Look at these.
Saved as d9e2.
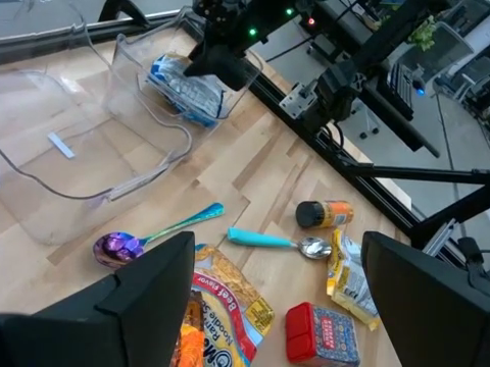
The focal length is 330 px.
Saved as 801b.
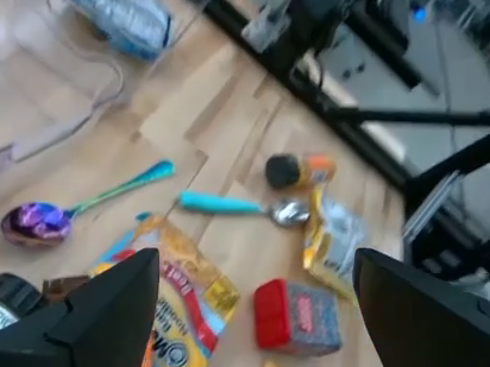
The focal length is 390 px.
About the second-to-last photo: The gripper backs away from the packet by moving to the left.
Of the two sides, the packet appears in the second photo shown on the right.
